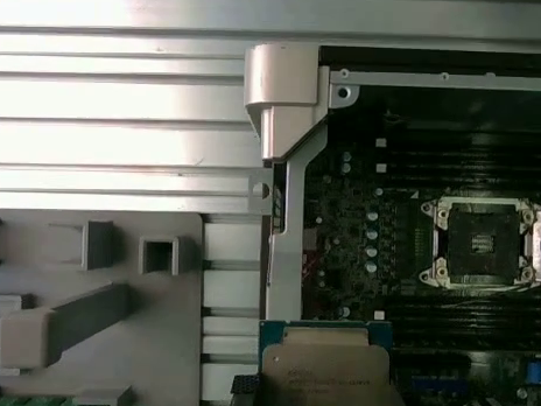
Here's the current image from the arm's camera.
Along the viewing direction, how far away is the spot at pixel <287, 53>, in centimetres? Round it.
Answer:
23 cm
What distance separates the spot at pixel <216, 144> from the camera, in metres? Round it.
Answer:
0.40 m
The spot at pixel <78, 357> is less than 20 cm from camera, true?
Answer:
no
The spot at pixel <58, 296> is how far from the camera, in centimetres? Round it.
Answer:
40 cm
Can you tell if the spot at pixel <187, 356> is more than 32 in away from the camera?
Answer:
no
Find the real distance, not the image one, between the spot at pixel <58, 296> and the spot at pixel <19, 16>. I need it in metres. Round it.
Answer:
0.25 m
